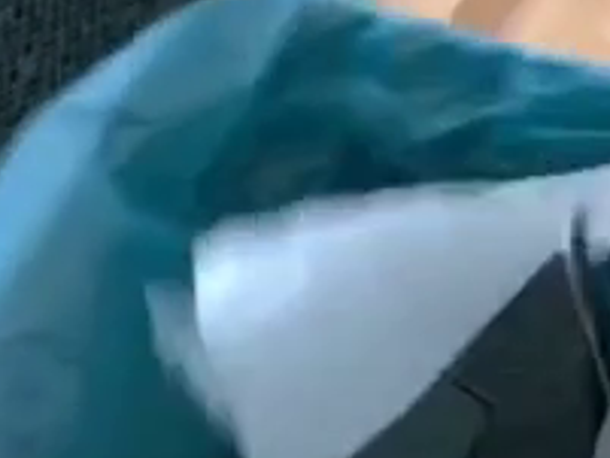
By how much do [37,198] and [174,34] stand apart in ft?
0.139

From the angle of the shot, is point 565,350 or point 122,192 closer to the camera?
point 565,350

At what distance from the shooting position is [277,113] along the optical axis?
22.3 cm

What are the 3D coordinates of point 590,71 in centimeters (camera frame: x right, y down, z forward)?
(6.0, -3.4, 20.3)

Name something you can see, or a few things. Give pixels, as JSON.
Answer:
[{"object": "white paper scrap", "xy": [396, 310]}]

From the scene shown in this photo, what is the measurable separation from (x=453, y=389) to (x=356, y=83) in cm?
15.4

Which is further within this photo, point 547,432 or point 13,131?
point 13,131

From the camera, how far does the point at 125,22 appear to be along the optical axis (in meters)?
0.794

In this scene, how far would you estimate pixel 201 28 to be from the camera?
0.209 metres

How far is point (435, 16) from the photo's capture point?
52.0cm

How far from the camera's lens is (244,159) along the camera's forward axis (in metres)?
0.223

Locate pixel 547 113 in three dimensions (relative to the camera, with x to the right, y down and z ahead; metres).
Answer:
(0.052, -0.025, 0.206)

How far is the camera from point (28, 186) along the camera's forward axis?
0.192m

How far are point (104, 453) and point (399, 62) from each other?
0.318 feet

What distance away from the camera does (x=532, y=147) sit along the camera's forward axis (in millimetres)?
211

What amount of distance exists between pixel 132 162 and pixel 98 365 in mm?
38

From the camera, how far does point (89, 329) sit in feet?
0.638
